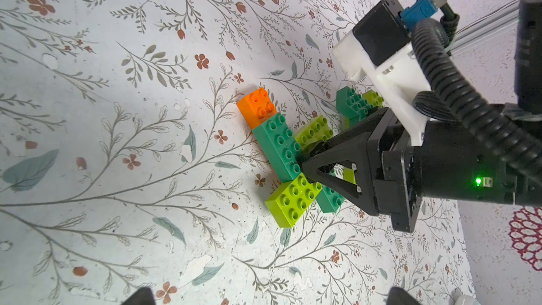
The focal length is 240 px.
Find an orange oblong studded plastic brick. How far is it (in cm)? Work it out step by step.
Location: (255, 106)
Opposite edges: (243, 116), (270, 100)
Size in pixels = sqrt((270 - 243)**2 + (116 - 100)**2) = 31 px
Physical size ~ 3.2 cm
Distance from the camera = focal length * physical size / size in pixels = 240 * 3.2 / 31 = 24.8 cm
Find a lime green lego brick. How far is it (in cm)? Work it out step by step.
Location: (294, 196)
Opposite edges: (274, 218), (308, 181)
Size in pixels = sqrt((308 - 274)**2 + (218 - 181)**2) = 50 px
Physical size ~ 5.0 cm
Distance from the camera = focal length * physical size / size in pixels = 240 * 5.0 / 50 = 24.0 cm
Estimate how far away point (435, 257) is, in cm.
50.4
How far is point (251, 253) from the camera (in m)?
0.246
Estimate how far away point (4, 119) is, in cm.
16.0
